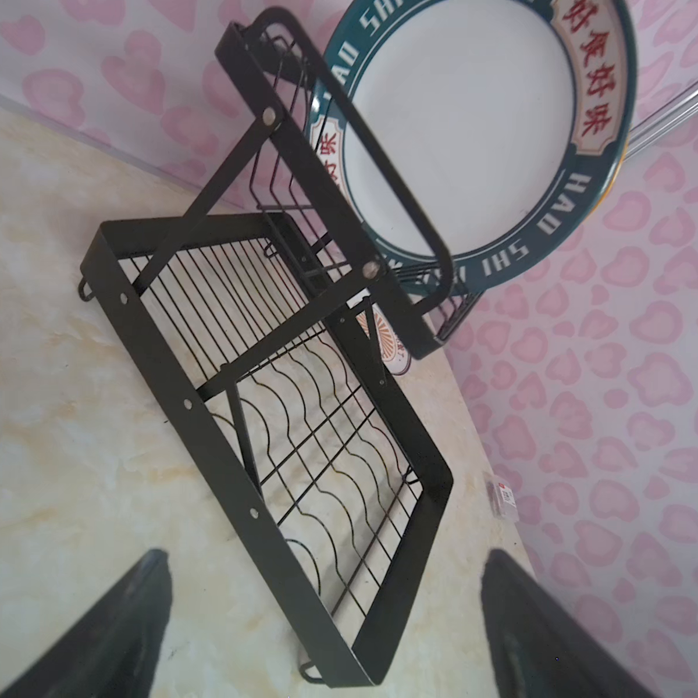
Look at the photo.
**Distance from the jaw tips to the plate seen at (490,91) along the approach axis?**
24.2 centimeters in the pointing direction.

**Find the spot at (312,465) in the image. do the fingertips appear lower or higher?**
In the image, the fingertips appear lower than the spot at (312,465).

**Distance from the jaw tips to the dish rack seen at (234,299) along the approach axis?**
37.9 centimeters in the pointing direction.

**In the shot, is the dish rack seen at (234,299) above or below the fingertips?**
In the shot, the dish rack seen at (234,299) is above the fingertips.

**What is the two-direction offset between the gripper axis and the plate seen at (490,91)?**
Aligning the claw with the plate seen at (490,91) in the gripper frame takes 11.6 centimeters to the right and 11.5 centimeters up.

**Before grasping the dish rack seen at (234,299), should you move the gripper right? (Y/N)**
N

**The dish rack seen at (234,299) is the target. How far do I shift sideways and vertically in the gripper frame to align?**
It's 9.9 centimeters to the left and 7.1 centimeters down.

